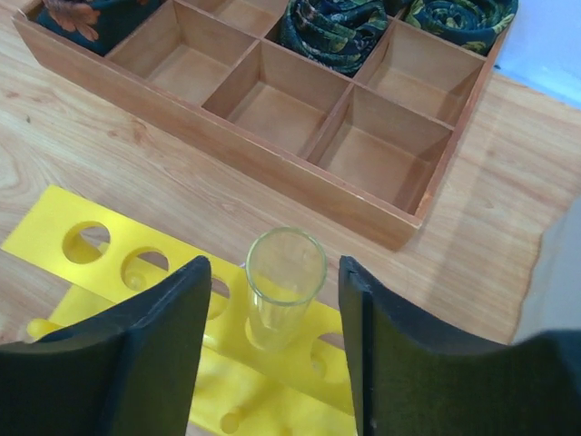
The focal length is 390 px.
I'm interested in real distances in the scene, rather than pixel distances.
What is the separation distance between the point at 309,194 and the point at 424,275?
10.3 cm

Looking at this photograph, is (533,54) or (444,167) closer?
(444,167)

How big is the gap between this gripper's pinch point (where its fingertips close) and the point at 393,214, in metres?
0.128

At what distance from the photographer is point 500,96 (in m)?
0.366

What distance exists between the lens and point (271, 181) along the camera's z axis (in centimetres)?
29.7

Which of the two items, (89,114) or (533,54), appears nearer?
(89,114)

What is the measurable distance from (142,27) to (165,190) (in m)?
0.131

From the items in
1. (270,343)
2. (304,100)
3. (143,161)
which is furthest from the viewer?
(304,100)

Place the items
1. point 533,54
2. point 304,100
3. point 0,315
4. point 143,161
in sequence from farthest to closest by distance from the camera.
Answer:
point 533,54
point 304,100
point 143,161
point 0,315

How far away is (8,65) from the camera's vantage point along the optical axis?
338 millimetres

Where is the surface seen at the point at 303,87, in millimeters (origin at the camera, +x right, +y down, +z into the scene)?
(11, -109, 325)

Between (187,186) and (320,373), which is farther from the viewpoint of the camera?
(187,186)

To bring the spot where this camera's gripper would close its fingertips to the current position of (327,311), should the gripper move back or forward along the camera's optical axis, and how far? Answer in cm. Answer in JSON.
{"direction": "forward", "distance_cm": 2.9}

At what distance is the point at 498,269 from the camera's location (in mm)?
292

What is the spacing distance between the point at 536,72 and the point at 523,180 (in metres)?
0.141

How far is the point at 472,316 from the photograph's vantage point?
276 millimetres

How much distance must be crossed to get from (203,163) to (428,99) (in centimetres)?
21.0

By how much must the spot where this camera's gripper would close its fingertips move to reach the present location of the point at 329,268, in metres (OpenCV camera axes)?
(0.034, 0.018, 0.134)

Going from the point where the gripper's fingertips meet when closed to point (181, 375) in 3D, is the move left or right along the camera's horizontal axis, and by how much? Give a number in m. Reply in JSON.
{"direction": "left", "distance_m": 0.025}

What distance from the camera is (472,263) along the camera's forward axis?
0.293 metres

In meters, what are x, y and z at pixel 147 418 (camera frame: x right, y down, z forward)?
(-0.031, 0.043, 0.084)

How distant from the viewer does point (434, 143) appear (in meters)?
0.302

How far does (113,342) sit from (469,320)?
26.3 cm

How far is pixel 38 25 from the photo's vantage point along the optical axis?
0.970ft

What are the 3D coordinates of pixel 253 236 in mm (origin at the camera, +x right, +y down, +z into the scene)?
(-27, 14, 289)

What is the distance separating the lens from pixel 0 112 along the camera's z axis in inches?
12.50

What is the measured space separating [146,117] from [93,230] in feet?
0.506
